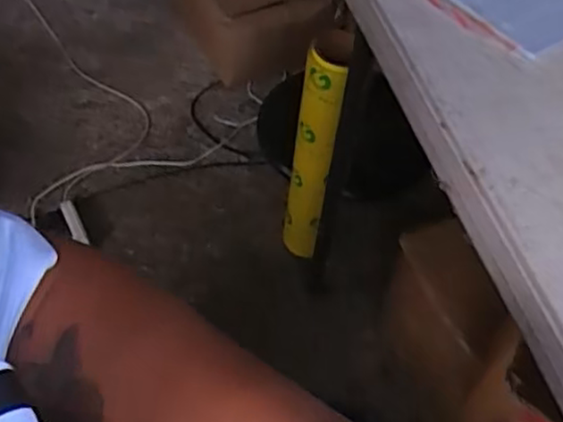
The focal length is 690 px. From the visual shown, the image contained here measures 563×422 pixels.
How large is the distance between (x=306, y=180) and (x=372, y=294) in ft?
0.897

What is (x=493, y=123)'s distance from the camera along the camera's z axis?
51.5 centimetres

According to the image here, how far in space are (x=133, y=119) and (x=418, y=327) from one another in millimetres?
832

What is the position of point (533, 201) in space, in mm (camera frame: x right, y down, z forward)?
(177, -7, 468)

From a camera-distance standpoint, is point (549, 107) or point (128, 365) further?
point (549, 107)

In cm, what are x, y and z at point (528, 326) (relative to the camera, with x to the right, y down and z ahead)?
(16.3, 7.6, 44.6)

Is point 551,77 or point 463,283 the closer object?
point 551,77

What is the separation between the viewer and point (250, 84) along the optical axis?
5.358ft

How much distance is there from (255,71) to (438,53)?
3.623ft

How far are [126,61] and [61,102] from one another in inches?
10.64

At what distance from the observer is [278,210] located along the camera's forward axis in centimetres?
145.1

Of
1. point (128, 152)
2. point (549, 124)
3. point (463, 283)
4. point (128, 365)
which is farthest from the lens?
point (128, 152)

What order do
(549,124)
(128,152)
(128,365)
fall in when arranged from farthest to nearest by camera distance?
(128,152), (549,124), (128,365)

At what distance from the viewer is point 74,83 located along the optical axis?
5.336 ft

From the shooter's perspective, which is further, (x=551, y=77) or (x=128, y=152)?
(x=128, y=152)

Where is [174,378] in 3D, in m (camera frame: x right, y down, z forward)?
(-0.047, 0.075, 0.322)

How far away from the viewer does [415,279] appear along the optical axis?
100.9cm

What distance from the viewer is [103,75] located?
1.653 m

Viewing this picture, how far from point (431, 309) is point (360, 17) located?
1.614ft

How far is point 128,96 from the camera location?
1567mm

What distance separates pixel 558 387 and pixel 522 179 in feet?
0.467

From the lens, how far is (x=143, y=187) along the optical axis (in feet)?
4.709

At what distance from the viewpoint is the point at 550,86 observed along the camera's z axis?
54.0cm
